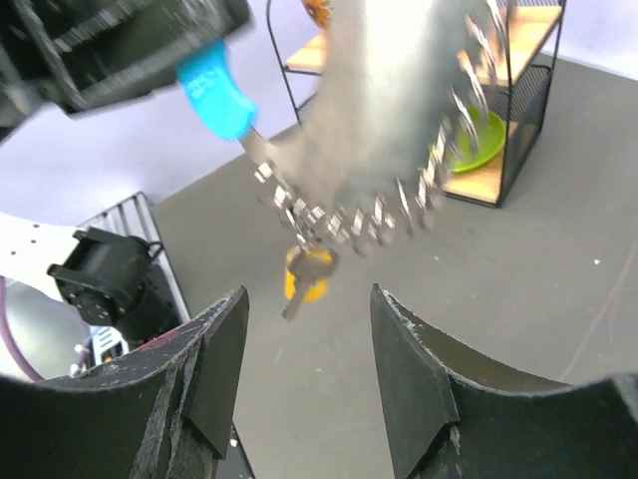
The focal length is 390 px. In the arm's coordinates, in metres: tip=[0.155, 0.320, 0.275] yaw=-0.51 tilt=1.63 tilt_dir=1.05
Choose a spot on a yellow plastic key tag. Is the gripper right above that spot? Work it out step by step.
Yellow plastic key tag: pixel (317, 254)
Spot straight below the gripper: (389, 469)
Error right in the picture ≈ 0.001 m
Error up in the picture ≈ 0.029 m
Picture right, in the arm's axes = (cos(yaw), sin(yaw)) = (cos(-0.51), sin(-0.51)) = (0.873, -0.488)
Picture up, in the arm's axes = (-sin(yaw), cos(yaw)) = (0.488, 0.873)
Move = error right · picture right + error up · picture up = 0.001 · (0.873, -0.488) + 0.029 · (0.488, 0.873) = (0.015, 0.025) m
New position = tip + move = (0.155, 0.320) + (0.015, 0.025) = (0.170, 0.345) m
Length of the move = √(0.015² + 0.025²) = 0.029 m
Lined up (within 0.02 m)? 0.029 ≥ 0.02, so no
